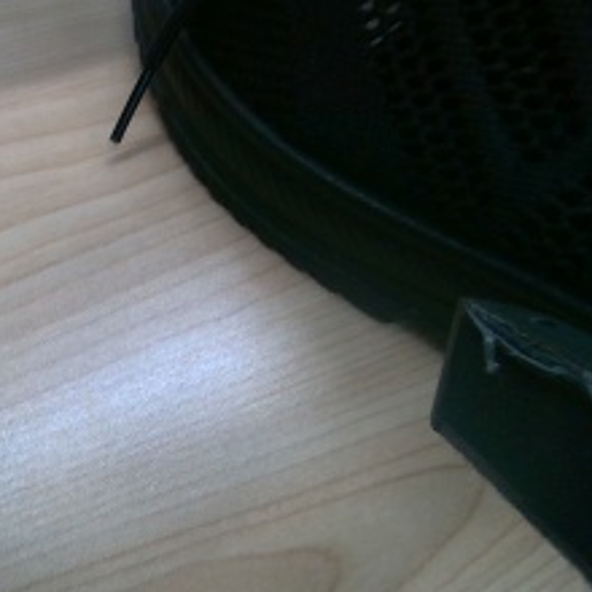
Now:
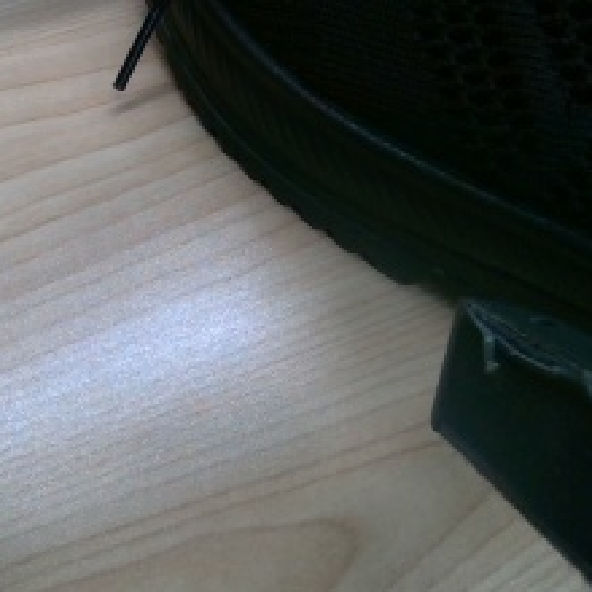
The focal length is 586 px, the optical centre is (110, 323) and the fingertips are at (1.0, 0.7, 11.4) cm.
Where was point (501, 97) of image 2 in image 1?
[459, 156]
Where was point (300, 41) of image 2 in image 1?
[280, 100]
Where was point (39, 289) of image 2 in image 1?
[40, 329]
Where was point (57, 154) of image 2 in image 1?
[58, 202]
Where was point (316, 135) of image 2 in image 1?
[297, 186]
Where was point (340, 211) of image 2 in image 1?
[321, 254]
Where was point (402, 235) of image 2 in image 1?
[379, 277]
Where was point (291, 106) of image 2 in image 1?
[274, 158]
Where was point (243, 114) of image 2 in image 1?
[230, 165]
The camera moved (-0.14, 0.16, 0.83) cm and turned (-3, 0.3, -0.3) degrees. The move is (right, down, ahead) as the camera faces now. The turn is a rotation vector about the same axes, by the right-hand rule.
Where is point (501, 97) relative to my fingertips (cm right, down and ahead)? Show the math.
Same point in image 1: (459, 156)
Lens distortion: small
Without the rotation = (459, 156) rotated by (3, -0.3, 0.3) degrees = (462, 125)
Parallax in x = 462 - 501 = -39 px
Pixels from centre = 462 - 110 = 352 px
Depth = (focal length * move right - pixels from centre * move ahead) / parallax = (586 * (-0.14) - 352 * 0.83) / (-39) = (-82.04 - 292.16) / (-39) = -374.2 / (-39) = 9.6 cm
Right of the camera = (x - centre x) * depth / focal length = (501 - 110) * 9.6 / 586 = 6.4 cm
Down from the camera = (y - centre y) * depth / focal length = (97 - 323) * 9.6 / 586 = -3.7 cm
Offset = (right, down, depth) - fingertips = (6.4, -3.7, 9.6) - (1.0, 0.7, 11.4) = (5.4, -4.4, -1.8) cm
Between the fingers? no
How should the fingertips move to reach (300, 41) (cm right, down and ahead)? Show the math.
Same point in image 1: (280, 100)
Lens distortion: small
Without the rotation = (280, 100) rotated by (3, -0.3, 0.3) degrees = (282, 65)
Parallax in y = 65 - 41 = 24 px
Pixels from centre = 65 - 323 = -258 px
Depth = (focal length * move down - pixels from centre * move ahead) / parallax = (586 * 0.16 - (-258) * 0.83) / 24 = (93.76 - (-214.14)) / 24 = 307.9 / 24 = 12.8 cm
Right of the camera = (x - centre x) * depth / focal length = (300 - 110) * 12.8 / 586 = 4.2 cm
Down from the camera = (y - centre y) * depth / focal length = (41 - 323) * 12.8 / 586 = -6.2 cm
Offset = (right, down, depth) - fingertips = (4.2, -6.2, 12.8) - (1.0, 0.7, 11.4) = (3.2, -6.9, 1.4) cm
Between the fingers? no
